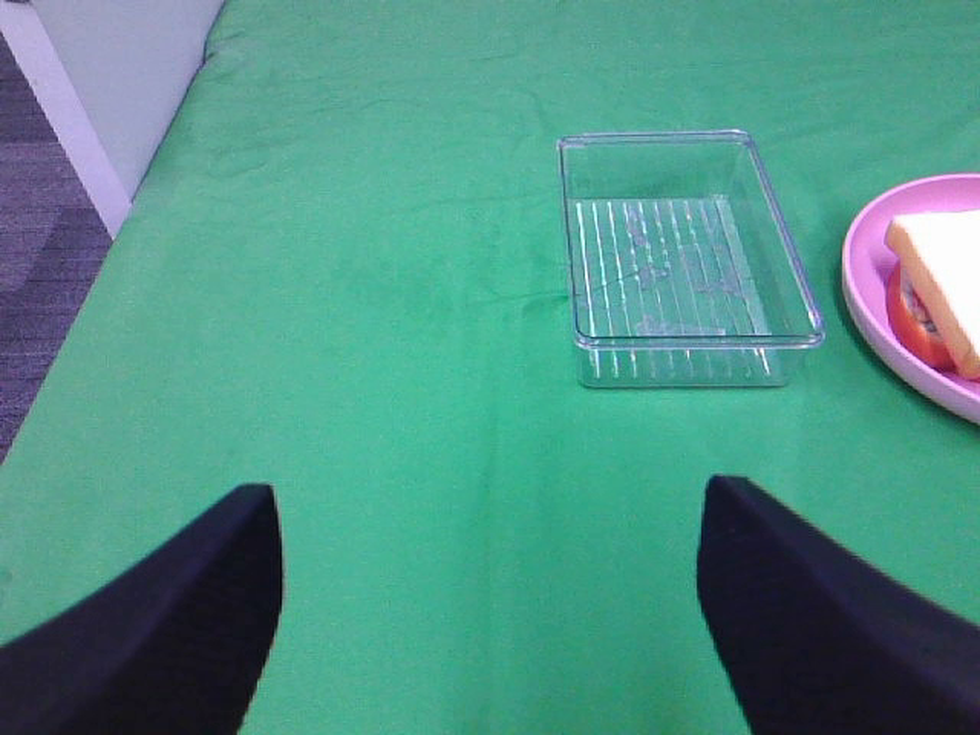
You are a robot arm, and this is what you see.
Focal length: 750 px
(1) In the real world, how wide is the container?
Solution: 13.9 centimeters.
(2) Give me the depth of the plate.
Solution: 49.1 centimeters.
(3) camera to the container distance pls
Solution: 49.4 centimeters.
